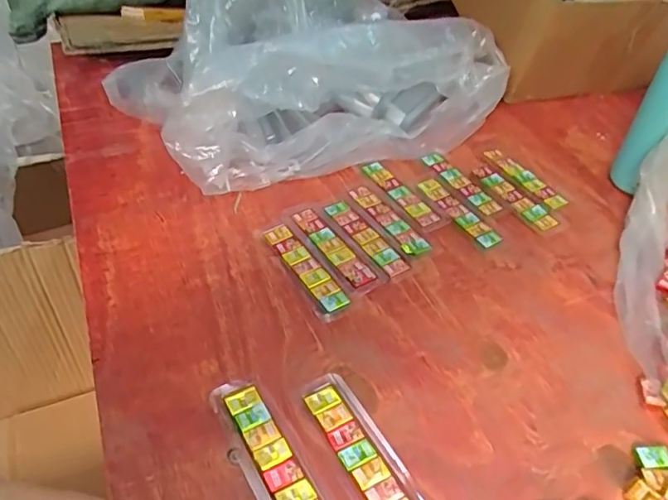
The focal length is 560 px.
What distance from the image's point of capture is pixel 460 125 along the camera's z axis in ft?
2.436

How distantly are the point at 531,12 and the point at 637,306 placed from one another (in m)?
0.417

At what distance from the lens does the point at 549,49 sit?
0.756m

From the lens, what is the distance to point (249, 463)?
0.412 m

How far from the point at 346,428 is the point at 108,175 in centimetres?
39.9

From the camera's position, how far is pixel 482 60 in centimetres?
77.7

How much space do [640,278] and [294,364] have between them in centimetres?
35.1

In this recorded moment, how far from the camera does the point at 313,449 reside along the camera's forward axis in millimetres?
420

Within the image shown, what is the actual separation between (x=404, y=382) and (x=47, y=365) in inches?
21.96

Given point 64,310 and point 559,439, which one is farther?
point 64,310

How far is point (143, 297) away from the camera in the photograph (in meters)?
0.522

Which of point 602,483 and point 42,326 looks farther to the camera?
point 42,326

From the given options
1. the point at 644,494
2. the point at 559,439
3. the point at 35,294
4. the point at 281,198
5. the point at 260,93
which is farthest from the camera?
the point at 35,294

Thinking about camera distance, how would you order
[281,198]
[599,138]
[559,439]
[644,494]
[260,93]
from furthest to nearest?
[599,138] > [281,198] > [260,93] > [559,439] > [644,494]

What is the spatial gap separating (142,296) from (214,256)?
0.079m

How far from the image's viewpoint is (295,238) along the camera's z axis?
0.577 m

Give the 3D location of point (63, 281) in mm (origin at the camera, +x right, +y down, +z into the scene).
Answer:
(-337, 40, 700)

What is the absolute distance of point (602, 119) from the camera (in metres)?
0.818

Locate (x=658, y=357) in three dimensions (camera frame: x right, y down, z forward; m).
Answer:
(0.285, 0.094, 0.494)

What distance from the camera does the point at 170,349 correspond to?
1.582 ft

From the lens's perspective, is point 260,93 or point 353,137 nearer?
point 260,93

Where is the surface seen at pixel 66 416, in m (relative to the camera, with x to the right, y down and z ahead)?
(-0.399, 0.249, 0.837)

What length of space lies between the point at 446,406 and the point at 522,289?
6.54 inches
